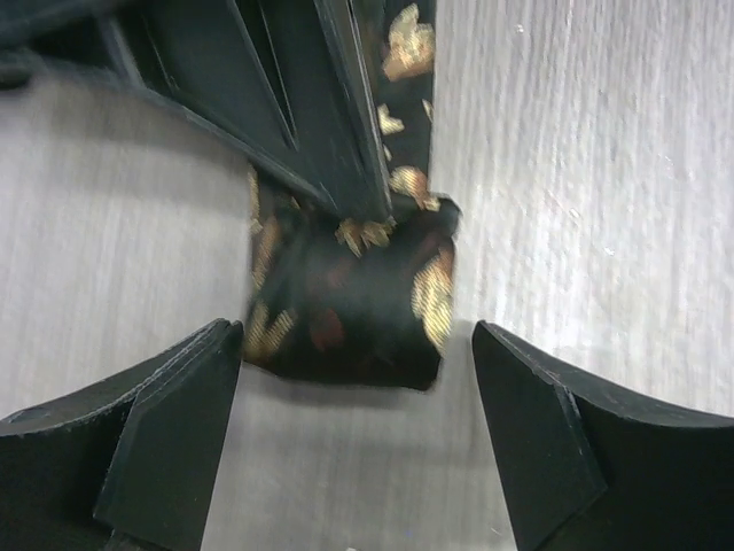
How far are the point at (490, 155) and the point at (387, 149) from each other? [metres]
about 0.040 metres

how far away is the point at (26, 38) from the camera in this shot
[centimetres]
about 12.0 centimetres

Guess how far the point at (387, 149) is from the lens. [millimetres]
about 165 millimetres

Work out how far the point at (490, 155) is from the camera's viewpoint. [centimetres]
about 17.1 centimetres

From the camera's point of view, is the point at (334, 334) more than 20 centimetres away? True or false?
false

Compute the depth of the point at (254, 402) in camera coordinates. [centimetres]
about 16.5 centimetres

